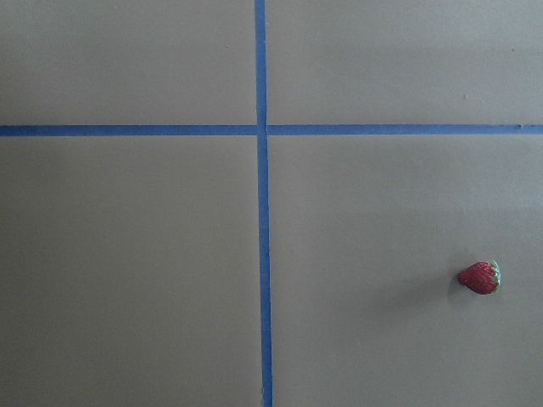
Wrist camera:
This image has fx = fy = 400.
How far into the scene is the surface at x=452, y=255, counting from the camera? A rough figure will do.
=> approx. 401mm
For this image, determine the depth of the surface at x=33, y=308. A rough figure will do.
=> approx. 365mm
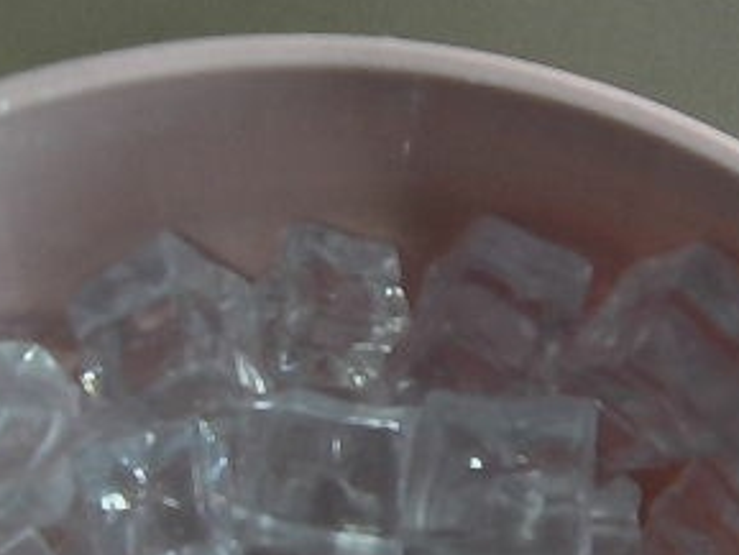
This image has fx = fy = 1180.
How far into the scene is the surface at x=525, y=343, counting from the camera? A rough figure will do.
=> approx. 167mm
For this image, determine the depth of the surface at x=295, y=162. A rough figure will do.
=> approx. 156mm
